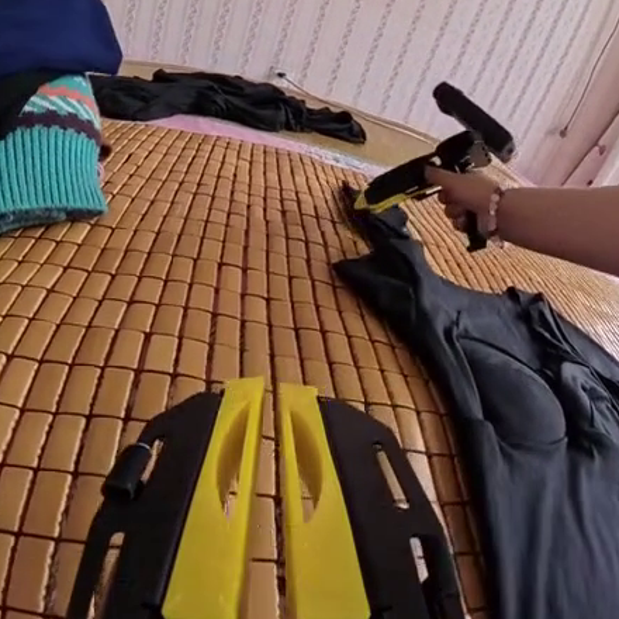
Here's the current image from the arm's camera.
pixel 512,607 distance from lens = 209 millimeters
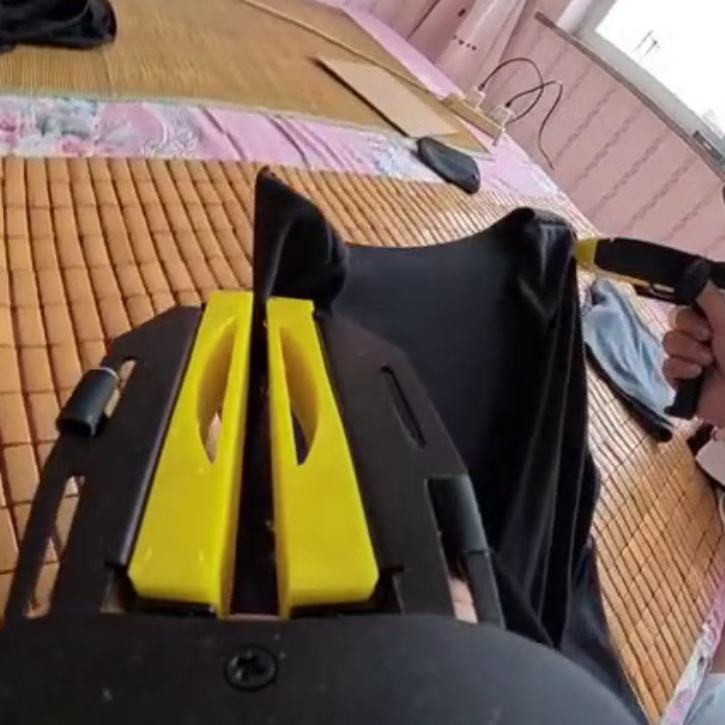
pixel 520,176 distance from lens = 1245 millimeters
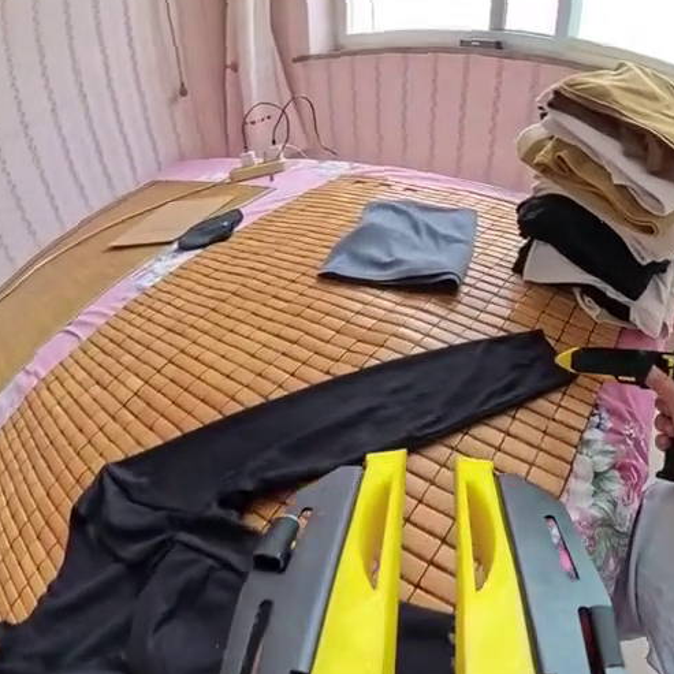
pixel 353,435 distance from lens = 442 millimeters
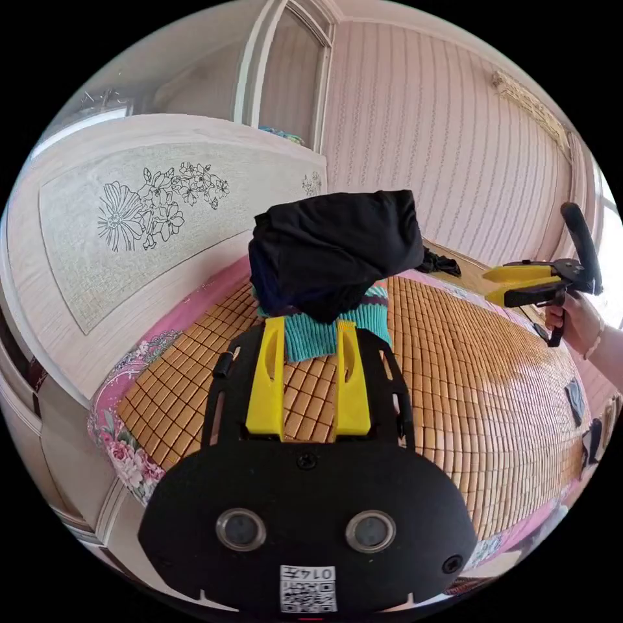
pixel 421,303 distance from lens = 631 millimeters
